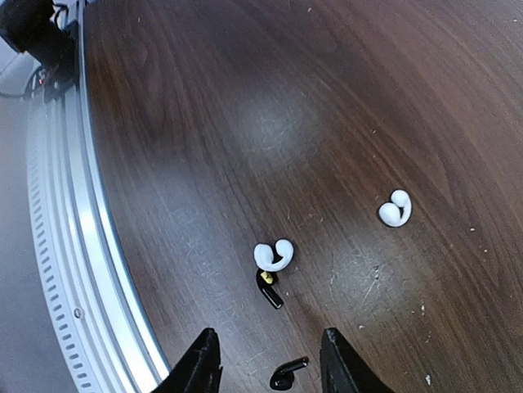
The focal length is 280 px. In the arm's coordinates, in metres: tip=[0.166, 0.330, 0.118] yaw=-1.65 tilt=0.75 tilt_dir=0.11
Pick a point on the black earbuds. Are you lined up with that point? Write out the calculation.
Black earbuds: at (270, 289)
Going straight down, the gripper lands at: (294, 313)
Offset right in the picture ≈ -0.018 m
Offset up in the picture ≈ 0.019 m
Picture right, in the arm's axes = (cos(yaw), sin(yaw)) = (cos(-1.65), sin(-1.65)) = (-0.079, -0.997)
Picture up, in the arm's axes = (-sin(yaw), cos(yaw)) = (0.997, -0.079)
Move = offset right * picture right + offset up * picture up = -0.018 * (-0.079, -0.997) + 0.019 * (0.997, -0.079) = (0.020, 0.016) m
New position = tip + move = (0.166, 0.330) + (0.020, 0.016) = (0.186, 0.346) m
Length of the move = sqrt(0.020^2 + 0.016^2) = 0.026 m
Lined up (within 0.02 m)? 0.026 >= 0.02, so no
